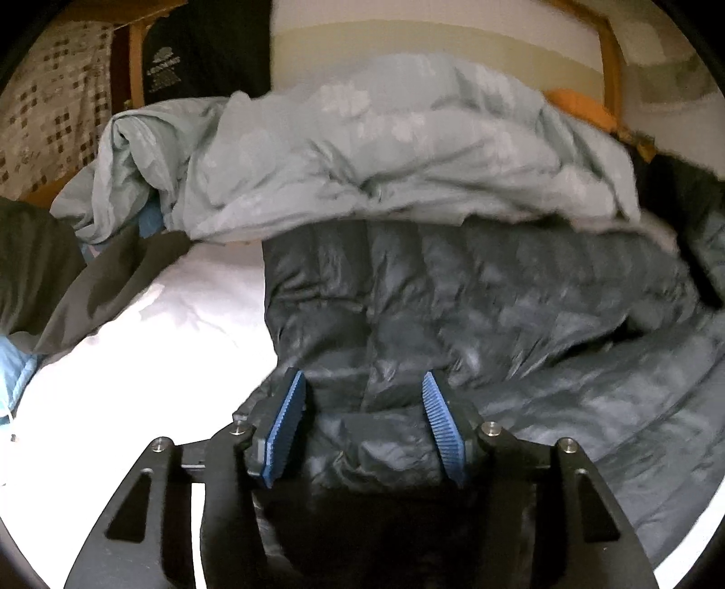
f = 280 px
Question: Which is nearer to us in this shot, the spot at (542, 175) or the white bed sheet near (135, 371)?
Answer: It looks like the white bed sheet near (135, 371) is nearer.

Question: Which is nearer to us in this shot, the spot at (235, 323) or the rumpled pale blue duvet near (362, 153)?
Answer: It looks like the spot at (235, 323) is nearer.

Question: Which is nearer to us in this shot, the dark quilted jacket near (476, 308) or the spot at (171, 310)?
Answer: It looks like the dark quilted jacket near (476, 308) is nearer.

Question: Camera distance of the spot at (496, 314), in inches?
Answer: Close to 7.6 in.

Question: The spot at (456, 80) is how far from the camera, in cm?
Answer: I'd estimate 43.2 cm.

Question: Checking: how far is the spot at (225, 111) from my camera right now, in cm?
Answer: It's roughly 48.5 cm from the lens.

